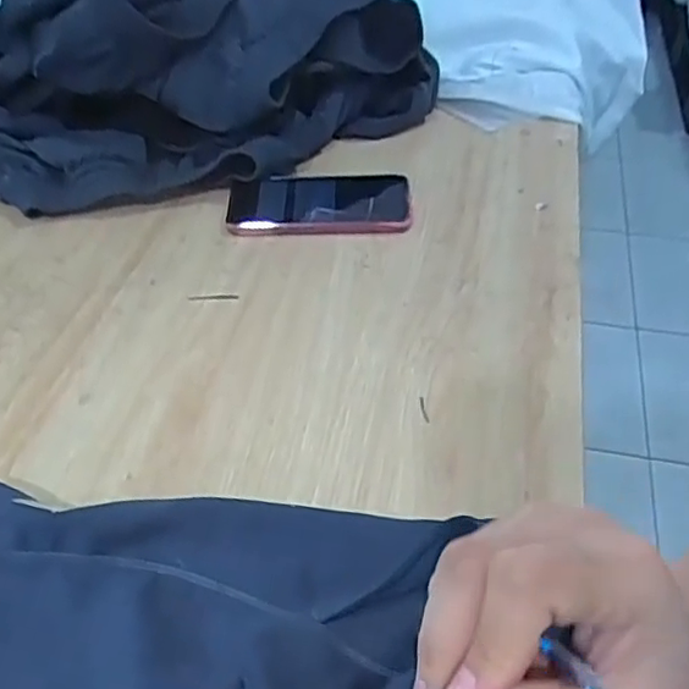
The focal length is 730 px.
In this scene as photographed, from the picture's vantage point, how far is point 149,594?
384 mm

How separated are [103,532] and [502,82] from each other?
65.6 cm

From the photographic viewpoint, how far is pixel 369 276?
605 millimetres

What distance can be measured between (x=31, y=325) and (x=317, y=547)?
0.31 metres

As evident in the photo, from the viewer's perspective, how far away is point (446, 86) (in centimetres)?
82.1

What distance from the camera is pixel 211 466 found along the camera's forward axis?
464 millimetres

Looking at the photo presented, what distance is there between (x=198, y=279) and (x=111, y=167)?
15.9cm

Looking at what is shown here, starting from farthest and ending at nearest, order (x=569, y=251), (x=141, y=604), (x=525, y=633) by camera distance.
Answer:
(x=569, y=251) > (x=141, y=604) > (x=525, y=633)

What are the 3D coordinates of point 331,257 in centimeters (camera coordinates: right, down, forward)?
(-1.2, -7.1, 62.0)

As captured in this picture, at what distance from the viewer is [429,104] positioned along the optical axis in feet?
2.60

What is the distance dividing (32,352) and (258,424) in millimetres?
192

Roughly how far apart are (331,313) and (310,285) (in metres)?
0.04

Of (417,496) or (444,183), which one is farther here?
(444,183)

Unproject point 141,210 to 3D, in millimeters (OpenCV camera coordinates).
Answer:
(-184, -118, 664)

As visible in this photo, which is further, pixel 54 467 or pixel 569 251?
pixel 569 251

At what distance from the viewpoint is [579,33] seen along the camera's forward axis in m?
0.89

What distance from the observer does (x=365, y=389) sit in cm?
51.1

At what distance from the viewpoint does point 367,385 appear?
1.685 ft

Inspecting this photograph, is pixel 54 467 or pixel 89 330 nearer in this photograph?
pixel 54 467

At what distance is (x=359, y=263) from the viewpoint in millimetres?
619

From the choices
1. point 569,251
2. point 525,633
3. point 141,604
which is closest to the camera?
point 525,633

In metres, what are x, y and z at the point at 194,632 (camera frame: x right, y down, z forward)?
(-0.078, 0.150, 0.366)

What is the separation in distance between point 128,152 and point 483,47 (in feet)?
1.36
